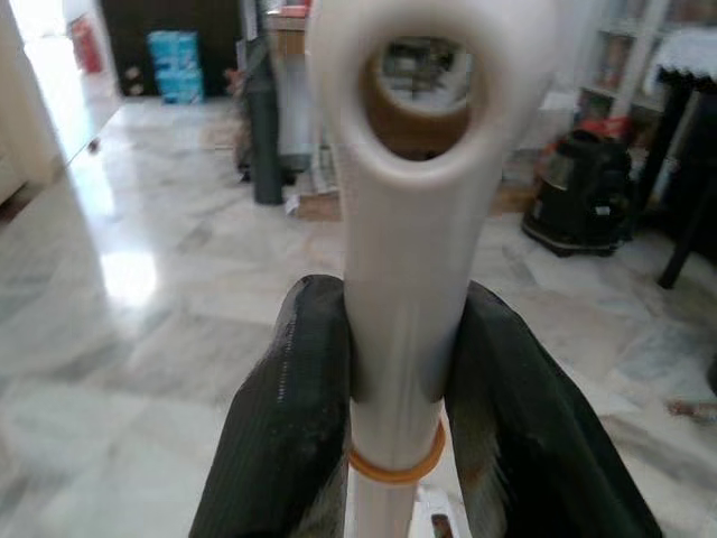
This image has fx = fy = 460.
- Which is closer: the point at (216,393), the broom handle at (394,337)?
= broom handle at (394,337)
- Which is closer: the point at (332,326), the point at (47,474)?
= point at (332,326)
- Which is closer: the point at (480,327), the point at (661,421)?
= point at (480,327)
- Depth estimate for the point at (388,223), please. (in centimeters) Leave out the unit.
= 6.3
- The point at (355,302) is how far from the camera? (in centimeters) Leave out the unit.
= 7.6
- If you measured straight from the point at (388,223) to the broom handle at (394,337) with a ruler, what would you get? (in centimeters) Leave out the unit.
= 2.2
